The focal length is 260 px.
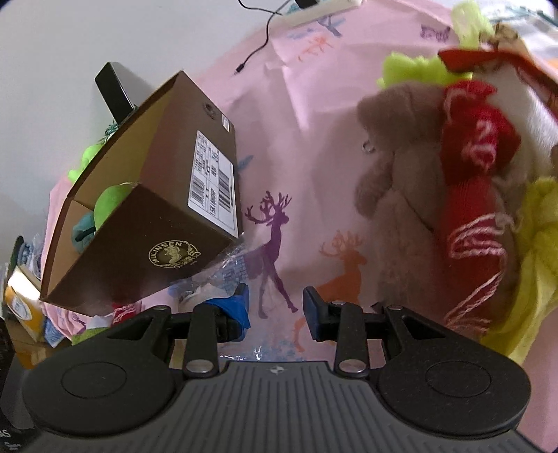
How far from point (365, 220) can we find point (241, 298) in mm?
97

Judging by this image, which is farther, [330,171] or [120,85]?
[120,85]

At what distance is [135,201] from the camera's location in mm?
139

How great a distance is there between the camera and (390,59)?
0.154 m

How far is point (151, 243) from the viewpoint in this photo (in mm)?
169

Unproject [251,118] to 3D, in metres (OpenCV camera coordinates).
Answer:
(-0.034, -0.133, 0.292)

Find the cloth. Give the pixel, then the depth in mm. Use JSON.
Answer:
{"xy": [296, 139], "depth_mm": 230}

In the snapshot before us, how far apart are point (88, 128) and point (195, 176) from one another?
0.610m

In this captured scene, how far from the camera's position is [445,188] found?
0.104 m

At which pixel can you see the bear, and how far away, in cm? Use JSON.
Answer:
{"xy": [394, 167], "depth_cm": 13.1}

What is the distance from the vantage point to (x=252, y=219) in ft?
0.723

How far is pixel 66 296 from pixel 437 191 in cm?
33.0

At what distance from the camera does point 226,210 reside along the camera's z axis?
205 mm

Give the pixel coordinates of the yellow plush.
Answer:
(537, 251)

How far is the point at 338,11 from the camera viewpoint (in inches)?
12.77

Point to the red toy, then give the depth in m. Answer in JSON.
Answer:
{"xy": [471, 167], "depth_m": 0.084}

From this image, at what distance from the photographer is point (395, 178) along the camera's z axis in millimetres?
129

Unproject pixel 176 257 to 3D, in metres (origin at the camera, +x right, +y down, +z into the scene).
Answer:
(-0.081, 0.022, 0.191)

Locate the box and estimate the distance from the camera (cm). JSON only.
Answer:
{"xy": [146, 223], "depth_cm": 15.5}

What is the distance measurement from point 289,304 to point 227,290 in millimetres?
56

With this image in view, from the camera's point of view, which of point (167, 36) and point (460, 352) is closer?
point (460, 352)

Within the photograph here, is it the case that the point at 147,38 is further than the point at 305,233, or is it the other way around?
the point at 147,38
